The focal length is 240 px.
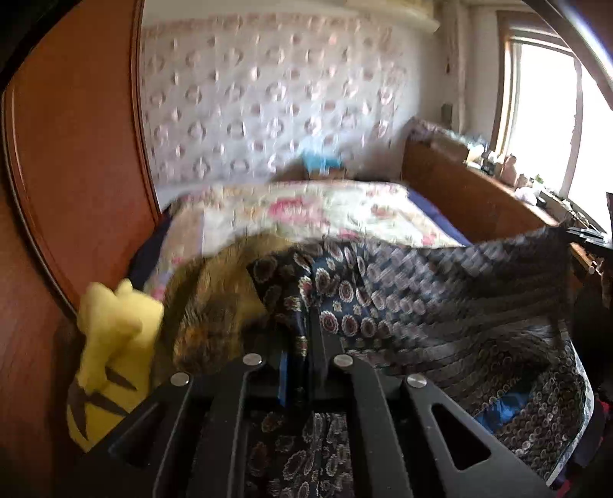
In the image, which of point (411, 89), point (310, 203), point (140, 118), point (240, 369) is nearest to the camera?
point (240, 369)

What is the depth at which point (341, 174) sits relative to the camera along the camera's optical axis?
173.9 centimetres

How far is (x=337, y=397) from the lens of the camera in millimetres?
61

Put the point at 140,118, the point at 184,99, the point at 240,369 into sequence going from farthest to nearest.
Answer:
the point at 184,99 > the point at 140,118 > the point at 240,369

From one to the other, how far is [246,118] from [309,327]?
6.263ft

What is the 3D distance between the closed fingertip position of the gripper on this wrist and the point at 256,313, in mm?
105

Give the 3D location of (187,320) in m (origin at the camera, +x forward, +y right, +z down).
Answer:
(0.220, -0.118, 0.065)

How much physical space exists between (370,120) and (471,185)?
1.009 meters

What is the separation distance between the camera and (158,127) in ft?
4.739

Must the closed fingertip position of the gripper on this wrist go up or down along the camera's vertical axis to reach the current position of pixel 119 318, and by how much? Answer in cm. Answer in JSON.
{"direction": "down", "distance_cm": 7.0}

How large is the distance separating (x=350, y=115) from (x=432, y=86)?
3.239ft

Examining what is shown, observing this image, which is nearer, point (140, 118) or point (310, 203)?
point (140, 118)

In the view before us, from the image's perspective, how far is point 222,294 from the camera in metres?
0.248

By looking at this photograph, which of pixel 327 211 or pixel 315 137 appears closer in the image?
pixel 327 211

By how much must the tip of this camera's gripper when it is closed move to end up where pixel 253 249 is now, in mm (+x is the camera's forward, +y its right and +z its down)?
(158, -58, -46)

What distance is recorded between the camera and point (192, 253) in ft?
2.470

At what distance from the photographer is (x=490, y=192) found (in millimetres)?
1154

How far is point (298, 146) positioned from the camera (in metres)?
1.816

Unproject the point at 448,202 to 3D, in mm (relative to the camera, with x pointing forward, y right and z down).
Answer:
(1571, 1165, -446)

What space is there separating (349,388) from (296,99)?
1.972 meters

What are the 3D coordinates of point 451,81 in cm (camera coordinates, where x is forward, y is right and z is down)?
(137.0, 138.9, -162.7)

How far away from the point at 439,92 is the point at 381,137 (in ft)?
2.906

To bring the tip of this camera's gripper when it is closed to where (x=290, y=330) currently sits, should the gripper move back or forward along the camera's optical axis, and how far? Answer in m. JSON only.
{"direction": "back", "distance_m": 0.040}

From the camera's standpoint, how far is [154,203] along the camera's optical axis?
3.184ft

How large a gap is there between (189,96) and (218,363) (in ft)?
6.384

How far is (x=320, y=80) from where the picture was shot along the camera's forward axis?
147.6cm

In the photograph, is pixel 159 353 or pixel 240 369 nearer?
pixel 240 369
